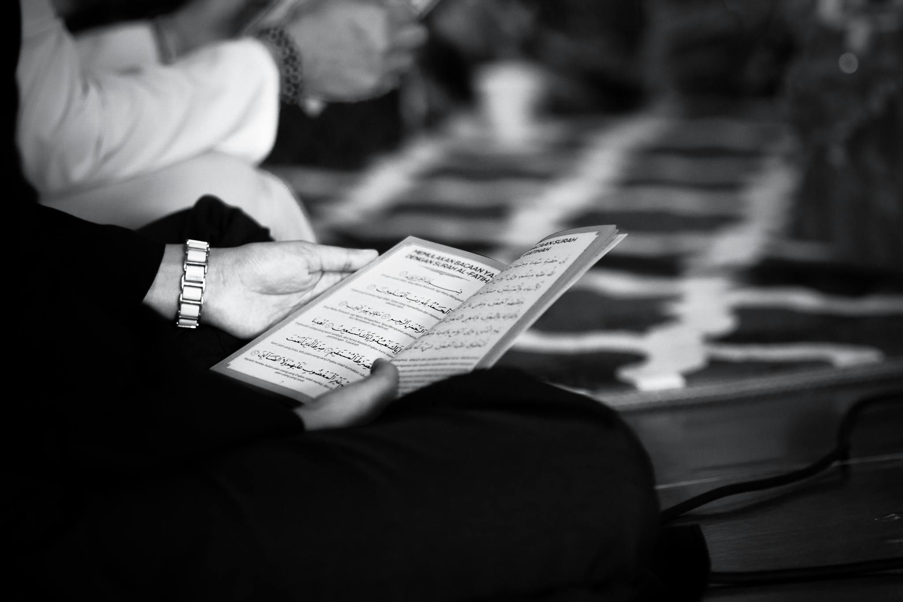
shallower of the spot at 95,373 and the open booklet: The spot at 95,373.
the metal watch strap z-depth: 39.3 in.
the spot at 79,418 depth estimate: 32.5 in.
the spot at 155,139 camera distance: 47.0 in.
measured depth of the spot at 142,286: 38.6 in.
